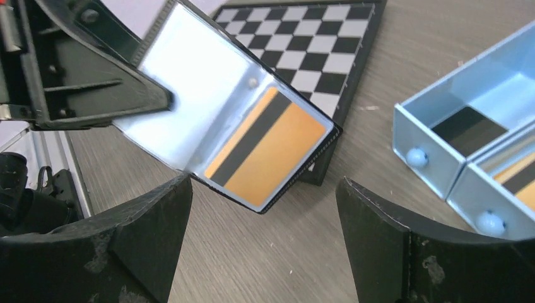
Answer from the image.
What lateral offset separates the open card holder located at <190, 88> from the gripper's fingertips?
A) left 2.0 inches B) right 2.0 inches
Answer: A) left 2.0 inches
How far away is the gold-orange card located at <271, 154> from the hand's fingertips?
A) 6.6 inches B) 3.9 inches C) 2.3 inches
Answer: C) 2.3 inches
How far forward until the jaws are level with the open card holder located at <190, 88>?
A) 7.9 inches B) 4.6 inches C) 13.5 inches D) 2.7 inches
Answer: D) 2.7 inches
